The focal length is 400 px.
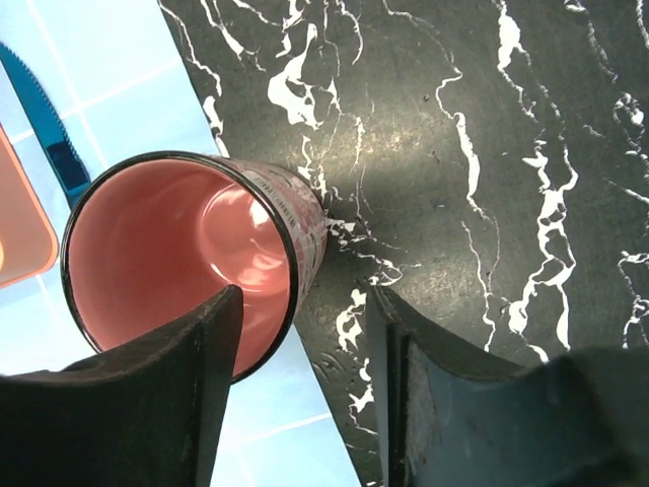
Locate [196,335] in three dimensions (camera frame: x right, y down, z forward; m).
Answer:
(-0.031, 0.021, 0.094)

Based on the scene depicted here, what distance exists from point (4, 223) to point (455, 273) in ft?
0.928

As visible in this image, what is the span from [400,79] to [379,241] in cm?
9.6

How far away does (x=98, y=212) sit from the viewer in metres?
0.147

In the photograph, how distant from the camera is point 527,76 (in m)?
0.223

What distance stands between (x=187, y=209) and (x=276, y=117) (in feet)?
0.252

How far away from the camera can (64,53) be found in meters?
0.244

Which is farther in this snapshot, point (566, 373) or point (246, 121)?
point (246, 121)

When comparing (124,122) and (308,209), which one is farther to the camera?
(124,122)

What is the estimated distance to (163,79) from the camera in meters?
0.242

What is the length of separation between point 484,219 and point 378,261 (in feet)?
0.223

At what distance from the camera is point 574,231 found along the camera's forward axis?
23.5cm

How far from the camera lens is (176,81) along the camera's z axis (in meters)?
0.241

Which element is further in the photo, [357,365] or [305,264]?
[305,264]

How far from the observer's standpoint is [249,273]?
25.0cm

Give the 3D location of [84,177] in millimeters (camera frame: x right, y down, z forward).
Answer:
(-155, -45, 254)

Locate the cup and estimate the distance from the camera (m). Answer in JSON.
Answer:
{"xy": [183, 254], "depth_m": 0.222}

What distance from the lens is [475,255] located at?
9.57 inches
